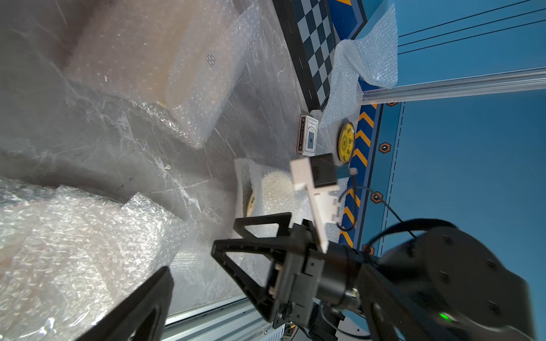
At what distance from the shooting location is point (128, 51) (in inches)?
7.49

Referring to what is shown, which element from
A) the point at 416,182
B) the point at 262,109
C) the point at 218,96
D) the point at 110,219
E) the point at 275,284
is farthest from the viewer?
the point at 416,182

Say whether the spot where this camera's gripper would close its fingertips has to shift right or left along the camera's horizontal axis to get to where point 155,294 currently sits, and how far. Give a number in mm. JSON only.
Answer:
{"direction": "left", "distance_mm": 45}

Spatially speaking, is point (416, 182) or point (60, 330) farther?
point (416, 182)

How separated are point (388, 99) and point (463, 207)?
1.477 feet

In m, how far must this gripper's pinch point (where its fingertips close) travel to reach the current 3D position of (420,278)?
0.124

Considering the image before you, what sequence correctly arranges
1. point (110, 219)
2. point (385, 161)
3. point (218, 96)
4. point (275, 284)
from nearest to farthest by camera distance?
point (275, 284) < point (110, 219) < point (218, 96) < point (385, 161)

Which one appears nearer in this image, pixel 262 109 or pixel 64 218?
pixel 64 218

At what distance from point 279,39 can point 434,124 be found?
67.2cm

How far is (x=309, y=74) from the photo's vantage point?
43.4 centimetres

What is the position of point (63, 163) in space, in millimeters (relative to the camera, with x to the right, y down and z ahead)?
(-198, -4, 185)

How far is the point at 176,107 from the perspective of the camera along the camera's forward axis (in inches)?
7.55

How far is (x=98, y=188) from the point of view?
20.7 centimetres

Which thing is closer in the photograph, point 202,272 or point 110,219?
point 110,219

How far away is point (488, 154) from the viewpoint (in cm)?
59.6

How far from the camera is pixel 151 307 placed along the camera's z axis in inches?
2.95

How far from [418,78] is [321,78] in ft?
1.639

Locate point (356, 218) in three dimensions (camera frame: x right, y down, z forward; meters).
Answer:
(0.371, 0.197, 0.792)

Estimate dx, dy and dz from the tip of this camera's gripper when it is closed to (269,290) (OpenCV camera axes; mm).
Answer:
(2, 49, 69)

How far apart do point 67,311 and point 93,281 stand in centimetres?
2.6

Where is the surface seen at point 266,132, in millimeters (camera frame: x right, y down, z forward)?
(-2, -67, 389)

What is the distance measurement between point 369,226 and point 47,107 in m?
0.884

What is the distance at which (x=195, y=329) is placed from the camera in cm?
31.8

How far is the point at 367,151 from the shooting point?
0.823 metres

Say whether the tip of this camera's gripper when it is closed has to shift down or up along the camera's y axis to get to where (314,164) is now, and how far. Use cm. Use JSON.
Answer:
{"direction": "up", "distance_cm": 5.3}

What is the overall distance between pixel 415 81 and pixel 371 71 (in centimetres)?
31.9

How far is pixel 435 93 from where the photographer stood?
0.699 meters
